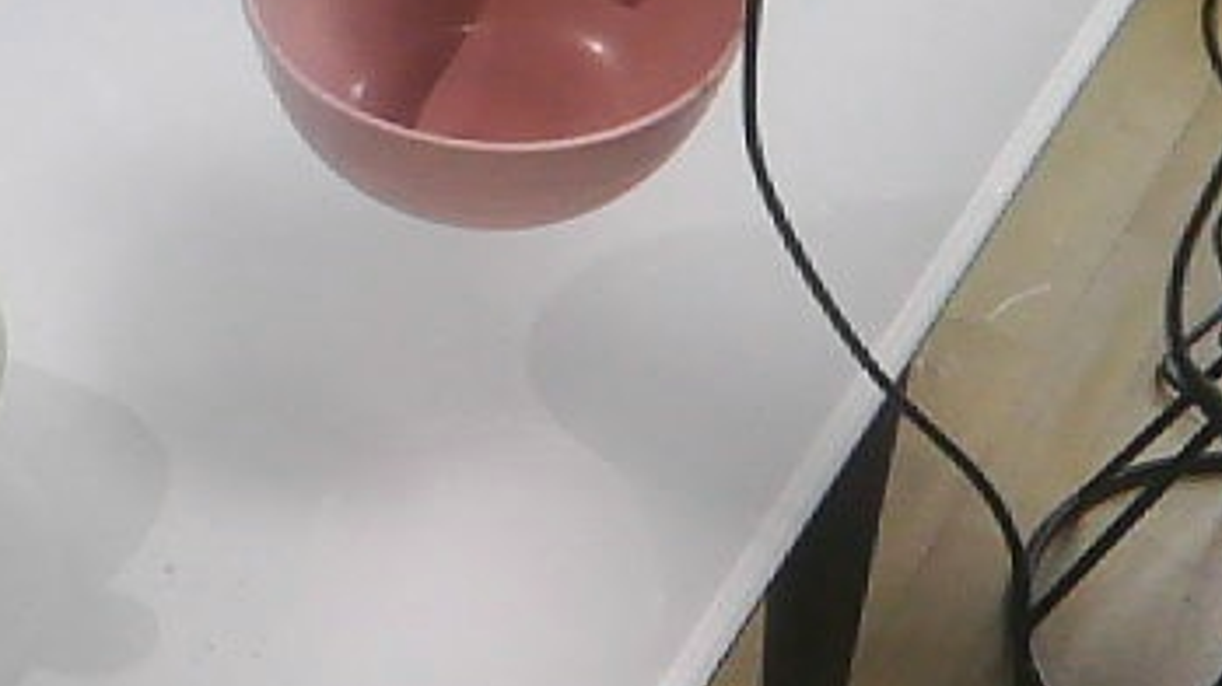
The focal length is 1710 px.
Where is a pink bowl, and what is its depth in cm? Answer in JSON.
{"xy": [484, 71], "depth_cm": 49.9}
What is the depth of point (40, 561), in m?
0.487
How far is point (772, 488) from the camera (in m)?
0.505
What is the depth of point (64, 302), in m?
0.560
